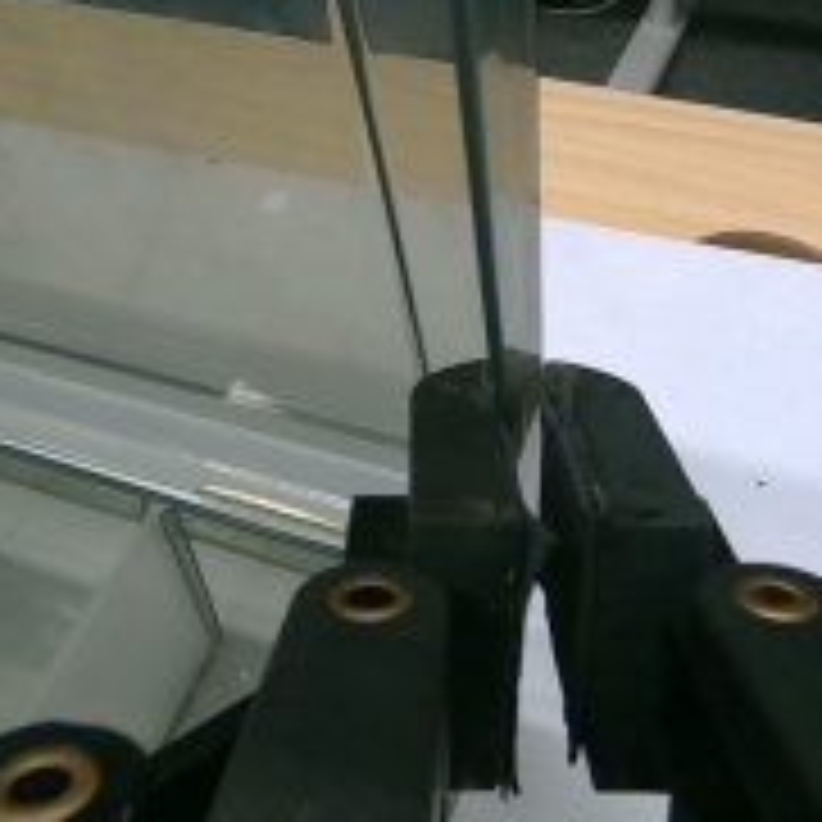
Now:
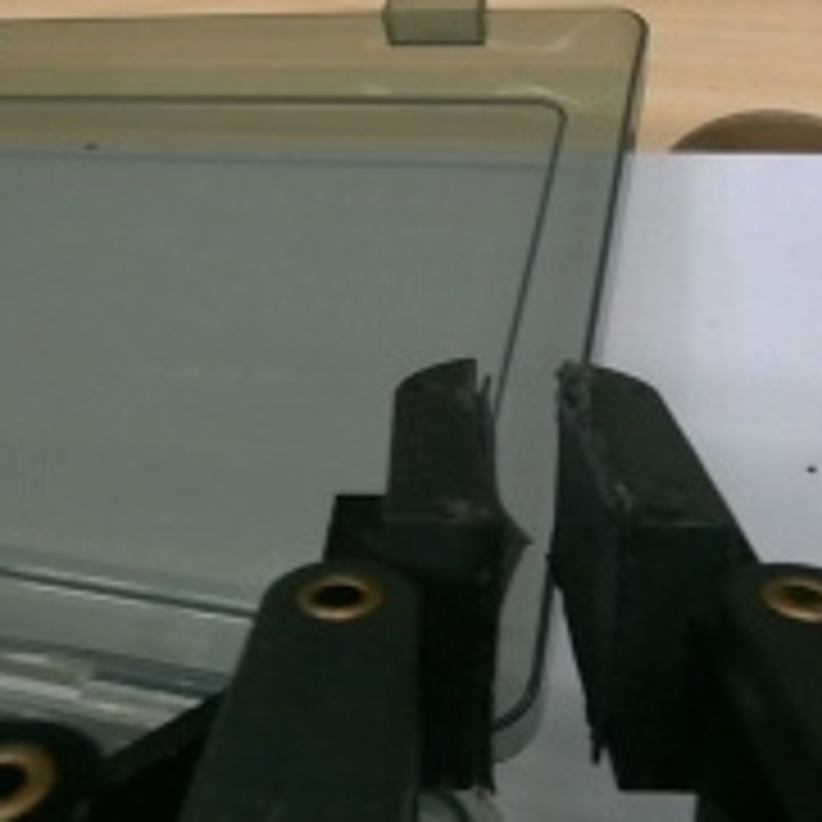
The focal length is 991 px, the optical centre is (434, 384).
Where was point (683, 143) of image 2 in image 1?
[700, 240]
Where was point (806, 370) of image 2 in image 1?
[766, 412]
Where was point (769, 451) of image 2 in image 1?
[729, 465]
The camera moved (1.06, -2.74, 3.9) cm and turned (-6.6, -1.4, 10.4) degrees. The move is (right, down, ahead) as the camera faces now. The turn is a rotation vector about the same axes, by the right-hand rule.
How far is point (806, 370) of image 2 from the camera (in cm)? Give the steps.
Same point in image 1: (766, 412)
Lens distortion: small
Without the rotation = (766, 412) rotated by (6.6, 1.4, -10.4) degrees = (785, 234)
Disparity in y = 234 - 370 = -136 px
Pixels from centre = 234 - 384 = -150 px
Depth = (focal length * move down - pixels from centre * move ahead) / disparity = (991 * (-2.74) - (-150) * 3.9) / (-136) = (-2715.34 - (-585)) / (-136) = -2130.34 / (-136) = 15.7 cm
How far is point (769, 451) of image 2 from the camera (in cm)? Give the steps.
Same point in image 1: (729, 465)
Lens distortion: small
Without the rotation = (729, 465) rotated by (6.6, 1.4, -10.4) degrees = (755, 294)
Disparity in y = 294 - 451 = -157 px
Pixels from centre = 294 - 384 = -90 px
Depth = (focal length * move down - pixels from centre * move ahead) / disparity = (991 * (-2.74) - (-90) * 3.9) / (-157) = (-2715.34 - (-351)) / (-157) = -2364.34 / (-157) = 15.1 cm
